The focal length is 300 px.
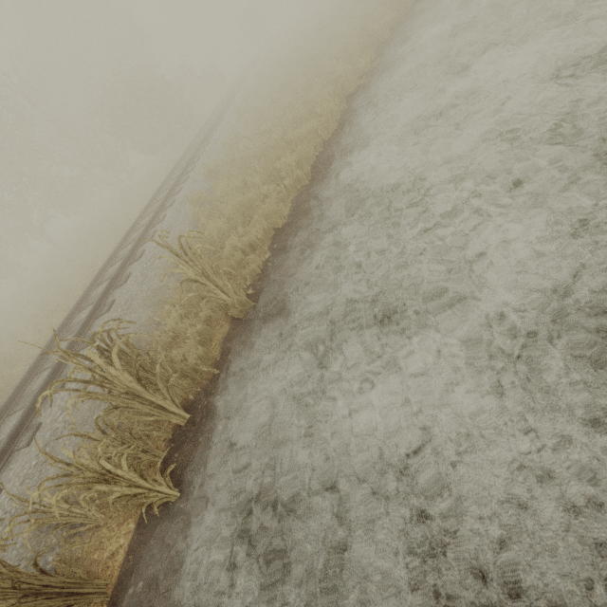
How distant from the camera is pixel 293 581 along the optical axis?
253cm

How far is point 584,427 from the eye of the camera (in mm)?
2174

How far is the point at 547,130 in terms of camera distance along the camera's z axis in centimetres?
409

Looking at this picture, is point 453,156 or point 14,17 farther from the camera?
point 14,17

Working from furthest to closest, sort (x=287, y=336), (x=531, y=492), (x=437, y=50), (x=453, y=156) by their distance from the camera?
(x=437, y=50) > (x=453, y=156) > (x=287, y=336) > (x=531, y=492)

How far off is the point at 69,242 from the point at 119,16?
22.8 meters

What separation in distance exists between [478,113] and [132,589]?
8176 millimetres

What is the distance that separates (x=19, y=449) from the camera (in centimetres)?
502

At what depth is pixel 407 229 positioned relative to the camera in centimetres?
440

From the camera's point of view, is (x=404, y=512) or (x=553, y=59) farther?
(x=553, y=59)

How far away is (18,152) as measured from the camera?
22.1 meters

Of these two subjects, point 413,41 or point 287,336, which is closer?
point 287,336

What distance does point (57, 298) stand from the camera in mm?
12938

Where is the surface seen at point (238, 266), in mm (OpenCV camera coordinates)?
(-1231, -710, 5750)

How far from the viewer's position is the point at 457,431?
2.57 meters

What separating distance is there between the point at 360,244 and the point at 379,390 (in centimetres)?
245

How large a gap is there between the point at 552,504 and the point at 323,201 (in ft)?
18.1

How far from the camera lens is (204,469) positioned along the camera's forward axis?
367 centimetres

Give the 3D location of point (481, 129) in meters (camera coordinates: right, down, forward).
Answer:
(2.88, -2.82, 4.91)

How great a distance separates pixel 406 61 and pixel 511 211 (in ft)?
25.3

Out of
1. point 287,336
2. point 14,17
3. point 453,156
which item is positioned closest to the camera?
point 287,336

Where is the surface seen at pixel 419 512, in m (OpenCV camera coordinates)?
(0.91, 1.63, 2.37)
